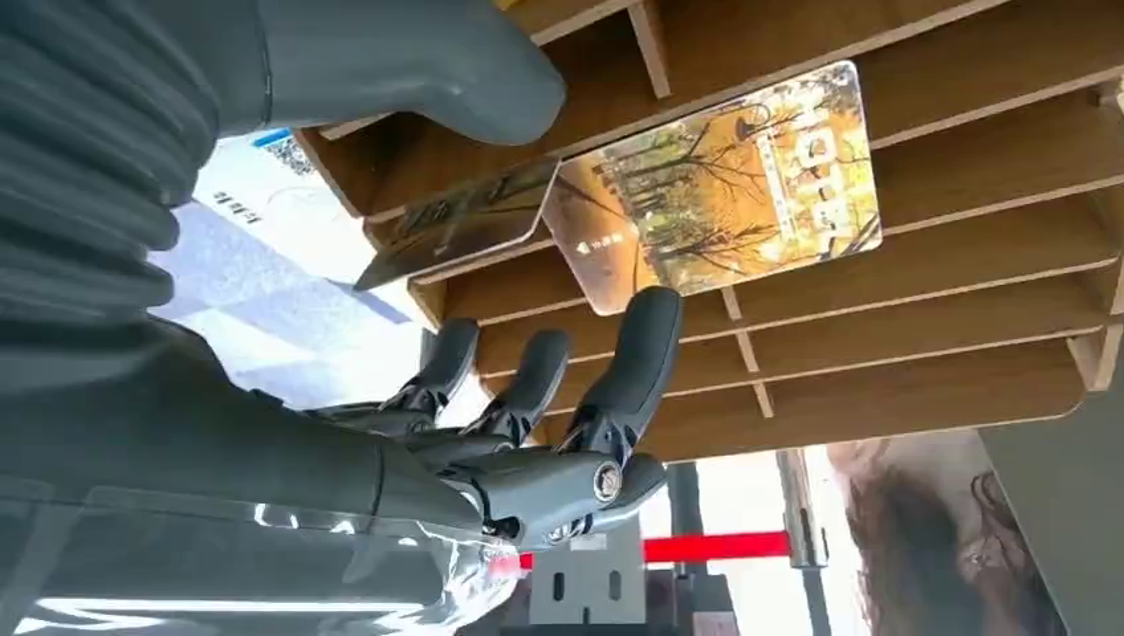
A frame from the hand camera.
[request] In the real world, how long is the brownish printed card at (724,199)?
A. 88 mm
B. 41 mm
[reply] A
